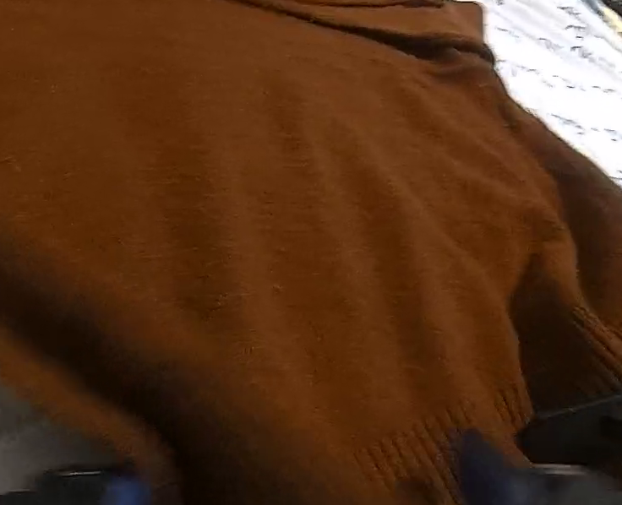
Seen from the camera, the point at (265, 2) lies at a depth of 13.4in.
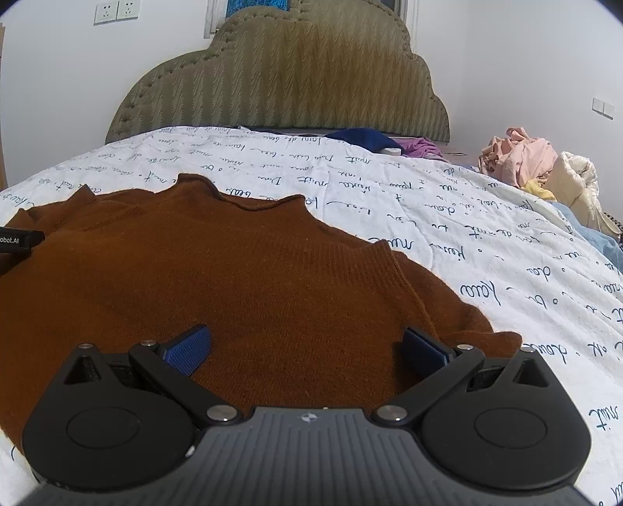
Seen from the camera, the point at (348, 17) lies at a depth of 39.2in.
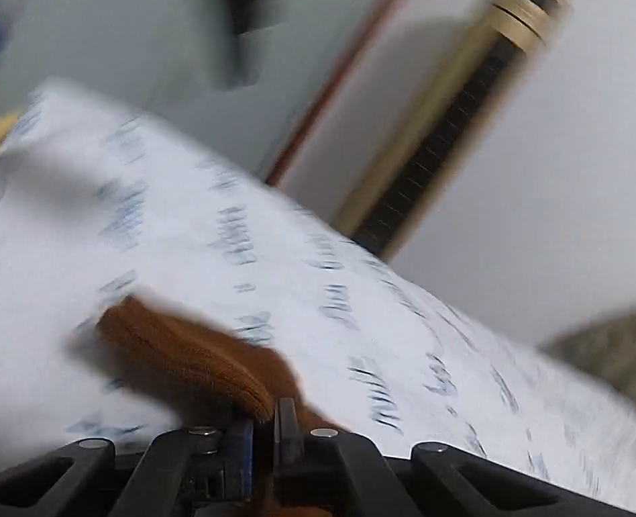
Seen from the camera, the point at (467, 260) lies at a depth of 40.8in.
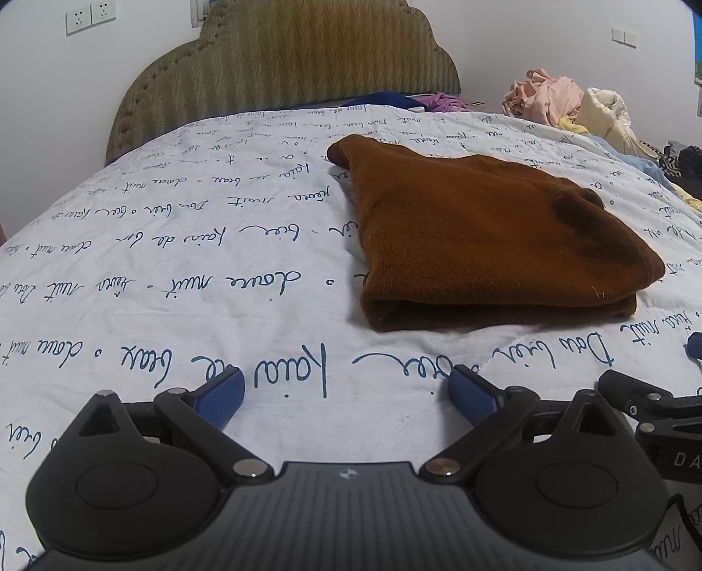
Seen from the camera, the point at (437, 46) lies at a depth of 61.5in.
